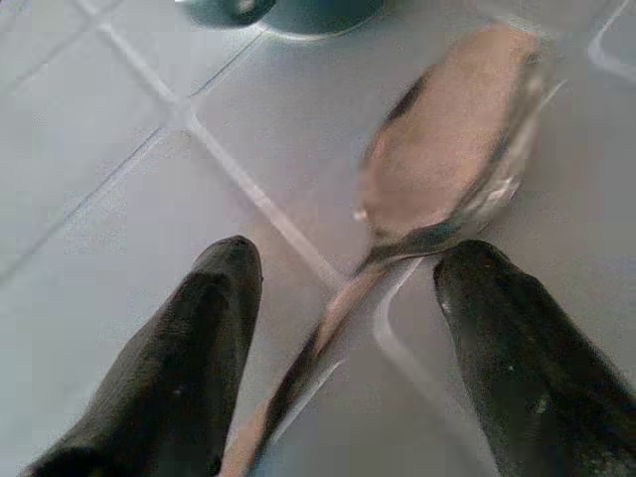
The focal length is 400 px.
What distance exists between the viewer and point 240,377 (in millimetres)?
79

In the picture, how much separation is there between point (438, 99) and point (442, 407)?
0.272 feet

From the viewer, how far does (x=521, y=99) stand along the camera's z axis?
0.361ft

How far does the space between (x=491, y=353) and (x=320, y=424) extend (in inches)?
1.60

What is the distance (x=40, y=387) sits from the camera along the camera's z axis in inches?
4.44

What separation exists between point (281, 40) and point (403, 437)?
0.14 meters

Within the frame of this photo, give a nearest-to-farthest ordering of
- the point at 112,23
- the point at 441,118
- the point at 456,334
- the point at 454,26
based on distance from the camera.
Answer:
the point at 456,334
the point at 441,118
the point at 454,26
the point at 112,23

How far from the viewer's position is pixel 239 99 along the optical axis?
15.0 centimetres

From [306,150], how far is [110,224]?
0.07 meters

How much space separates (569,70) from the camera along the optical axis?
0.384 feet

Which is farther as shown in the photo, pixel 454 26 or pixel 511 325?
pixel 454 26

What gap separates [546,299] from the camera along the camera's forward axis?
0.07 meters

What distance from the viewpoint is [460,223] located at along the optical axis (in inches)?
3.88

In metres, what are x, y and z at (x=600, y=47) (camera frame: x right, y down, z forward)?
(0.086, -0.056, 0.121)

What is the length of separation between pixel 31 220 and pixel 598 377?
0.17 m

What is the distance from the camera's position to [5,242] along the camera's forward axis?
5.70 inches

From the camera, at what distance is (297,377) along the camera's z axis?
96 mm

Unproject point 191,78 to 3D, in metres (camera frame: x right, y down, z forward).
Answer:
(-0.052, -0.063, 0.163)

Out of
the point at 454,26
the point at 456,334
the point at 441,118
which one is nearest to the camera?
the point at 456,334

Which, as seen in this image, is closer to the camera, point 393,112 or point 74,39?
point 393,112

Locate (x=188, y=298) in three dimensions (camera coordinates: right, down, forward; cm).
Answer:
(-2.3, 1.2, 7.1)

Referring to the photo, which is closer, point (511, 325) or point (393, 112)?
point (511, 325)

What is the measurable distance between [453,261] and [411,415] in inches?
1.47
